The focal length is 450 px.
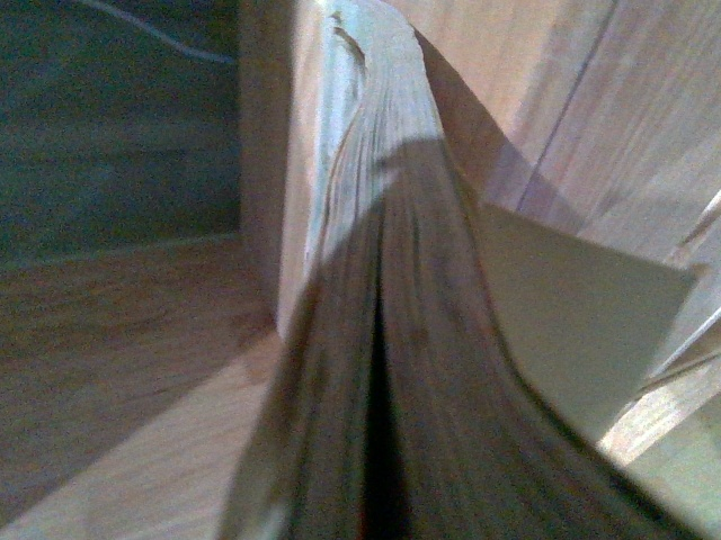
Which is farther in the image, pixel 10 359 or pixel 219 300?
pixel 219 300

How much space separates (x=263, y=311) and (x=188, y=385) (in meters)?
0.10

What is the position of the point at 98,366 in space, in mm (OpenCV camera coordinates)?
(-207, 72, 352)

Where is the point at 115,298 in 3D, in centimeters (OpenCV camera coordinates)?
(-22.6, 2.1, 41.1)

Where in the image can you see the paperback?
[383,259]

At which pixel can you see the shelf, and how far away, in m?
[135, 372], 0.353 m

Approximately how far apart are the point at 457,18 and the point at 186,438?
30.9 centimetres

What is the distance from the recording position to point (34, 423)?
30.6cm

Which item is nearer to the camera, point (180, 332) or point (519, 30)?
point (519, 30)

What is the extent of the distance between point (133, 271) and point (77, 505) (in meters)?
0.23

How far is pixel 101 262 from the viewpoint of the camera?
0.45 metres

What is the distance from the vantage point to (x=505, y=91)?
122 mm

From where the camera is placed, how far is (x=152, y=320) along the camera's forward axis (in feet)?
1.31

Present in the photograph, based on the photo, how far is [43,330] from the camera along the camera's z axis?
1.210 feet

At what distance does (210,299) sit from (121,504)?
196 mm

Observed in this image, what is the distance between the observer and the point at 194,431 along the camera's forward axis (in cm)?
32.5

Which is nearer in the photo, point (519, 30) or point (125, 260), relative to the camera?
point (519, 30)

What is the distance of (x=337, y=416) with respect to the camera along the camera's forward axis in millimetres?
68

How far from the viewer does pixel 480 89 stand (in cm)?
13.1
